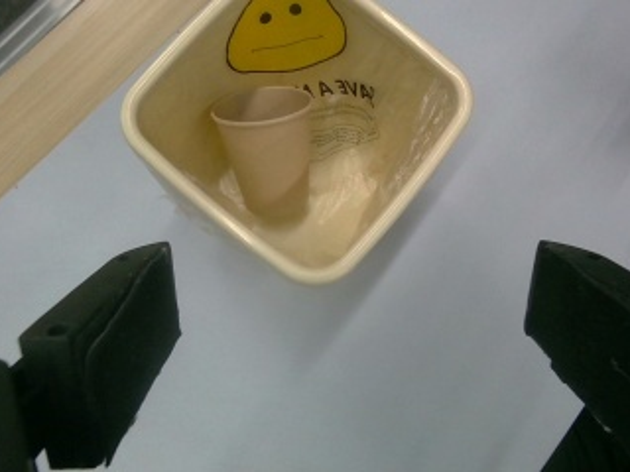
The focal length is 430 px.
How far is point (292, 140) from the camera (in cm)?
33.9
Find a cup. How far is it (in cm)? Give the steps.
Pixel: (260, 115)
Endpoints: (260, 87), (260, 215)
Size in the image = 215 - 87 = 128 px
Actual size ≈ 10.4 cm
Distance = focal length × actual size / size in the image = 430 × 10.4 / 128 = 34.9 cm
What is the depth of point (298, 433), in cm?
35.2
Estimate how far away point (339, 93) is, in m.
0.33
